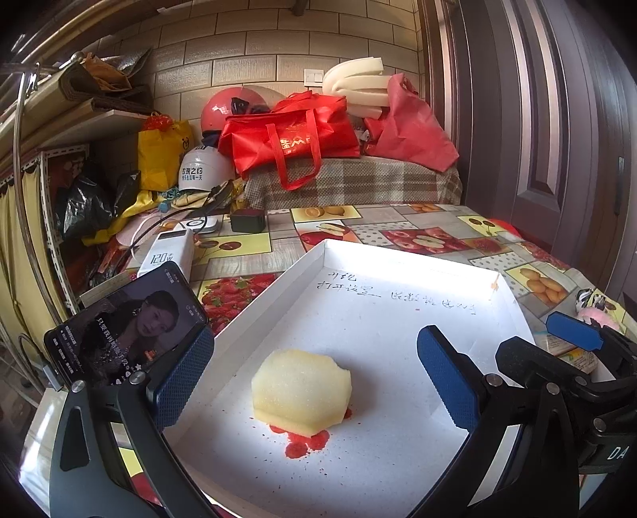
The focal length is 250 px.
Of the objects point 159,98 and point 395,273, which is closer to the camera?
point 395,273

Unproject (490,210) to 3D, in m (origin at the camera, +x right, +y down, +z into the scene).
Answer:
(0.723, -0.210, 0.809)

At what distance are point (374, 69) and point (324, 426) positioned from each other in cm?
89.9

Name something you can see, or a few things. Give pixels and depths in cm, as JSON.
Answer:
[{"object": "white tray", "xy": [378, 338], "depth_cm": 22.1}, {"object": "yellow sponge", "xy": [301, 391], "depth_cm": 14.0}]

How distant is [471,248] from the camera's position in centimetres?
41.7

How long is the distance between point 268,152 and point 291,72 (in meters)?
0.528

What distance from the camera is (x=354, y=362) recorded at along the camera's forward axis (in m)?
0.195

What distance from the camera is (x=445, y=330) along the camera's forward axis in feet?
0.740

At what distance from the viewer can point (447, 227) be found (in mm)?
515

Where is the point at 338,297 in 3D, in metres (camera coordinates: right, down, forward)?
(0.027, 0.042, 0.281)

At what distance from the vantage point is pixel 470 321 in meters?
0.234

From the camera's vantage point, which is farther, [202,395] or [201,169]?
[201,169]

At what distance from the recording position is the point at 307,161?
66.1 centimetres

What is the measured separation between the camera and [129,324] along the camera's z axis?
0.529ft

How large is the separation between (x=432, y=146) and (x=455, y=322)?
64.9cm

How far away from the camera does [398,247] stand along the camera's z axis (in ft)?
1.366

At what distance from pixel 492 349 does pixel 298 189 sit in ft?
2.130
